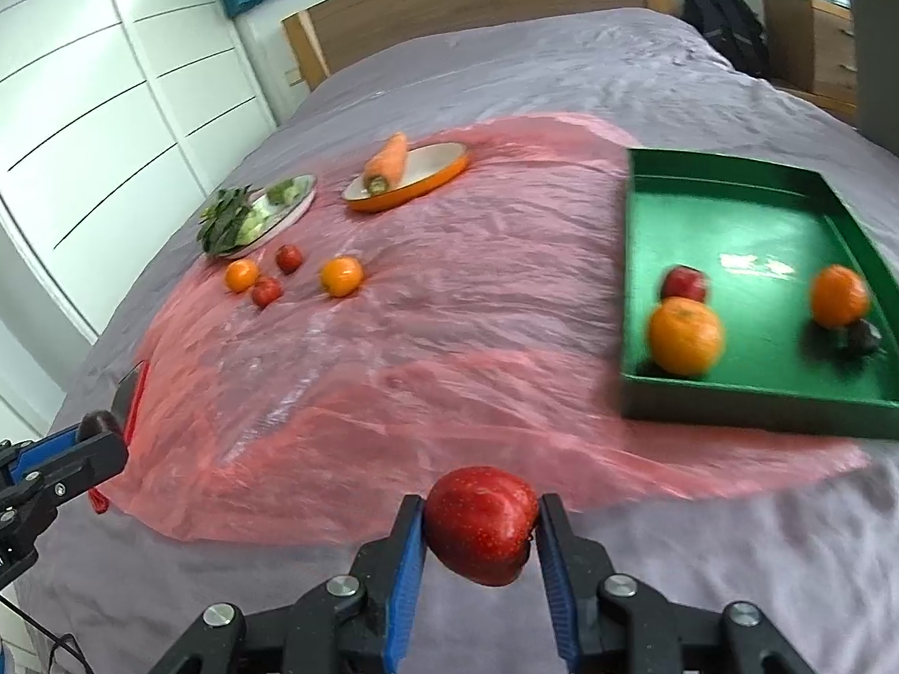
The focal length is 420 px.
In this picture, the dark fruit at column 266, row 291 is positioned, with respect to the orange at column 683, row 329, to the left.
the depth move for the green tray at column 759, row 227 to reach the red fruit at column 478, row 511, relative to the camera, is closer
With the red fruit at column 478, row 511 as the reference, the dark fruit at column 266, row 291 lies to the left in the picture.
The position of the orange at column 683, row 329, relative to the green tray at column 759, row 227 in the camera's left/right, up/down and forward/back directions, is 14 centimeters left, 11 centimeters down and 8 centimeters back.
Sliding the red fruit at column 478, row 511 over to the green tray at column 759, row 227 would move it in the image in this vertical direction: up.
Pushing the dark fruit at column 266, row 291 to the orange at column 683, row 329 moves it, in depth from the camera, closer
